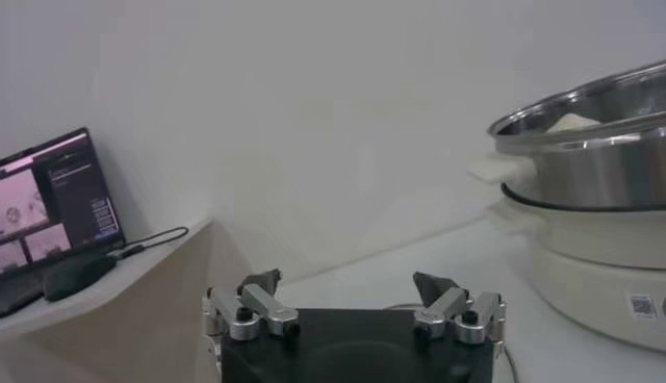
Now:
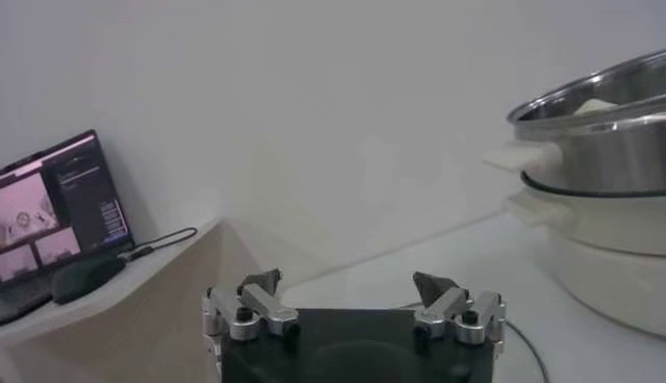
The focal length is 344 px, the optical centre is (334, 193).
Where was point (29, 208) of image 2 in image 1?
[19, 204]
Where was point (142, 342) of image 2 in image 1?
[131, 339]
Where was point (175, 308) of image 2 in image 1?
[165, 305]
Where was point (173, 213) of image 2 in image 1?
[164, 212]
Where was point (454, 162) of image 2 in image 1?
[442, 168]
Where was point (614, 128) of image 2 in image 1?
[584, 147]
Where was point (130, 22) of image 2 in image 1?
[125, 21]
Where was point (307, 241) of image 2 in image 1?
[297, 242]
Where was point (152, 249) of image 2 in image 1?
[143, 247]
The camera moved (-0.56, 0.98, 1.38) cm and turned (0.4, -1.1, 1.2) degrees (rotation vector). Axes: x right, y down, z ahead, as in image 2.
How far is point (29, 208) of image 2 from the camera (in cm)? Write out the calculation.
Same point in image 1: (19, 204)
Lens distortion: small
Corrected for the turn = (19, 204) rotated by (-0.4, 1.1, -1.2) degrees = (31, 213)
Disparity in y = 213 - 208 = 5 px, too small to triangulate
Depth ≈ 74.0 cm
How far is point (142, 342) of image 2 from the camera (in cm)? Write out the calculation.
Same point in image 1: (131, 339)
Lens distortion: small
Corrected for the turn = (131, 339) rotated by (-0.4, 1.1, -1.2) degrees = (142, 344)
Disparity in y = 344 - 342 = 2 px, too small to triangulate
Depth ≈ 81.7 cm
